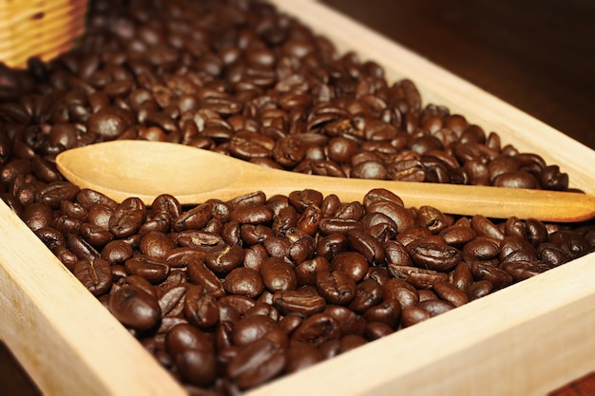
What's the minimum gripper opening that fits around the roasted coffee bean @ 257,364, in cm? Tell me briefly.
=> About 0.8 centimetres.
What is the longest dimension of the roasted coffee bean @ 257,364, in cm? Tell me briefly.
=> Estimated 1.1 centimetres.
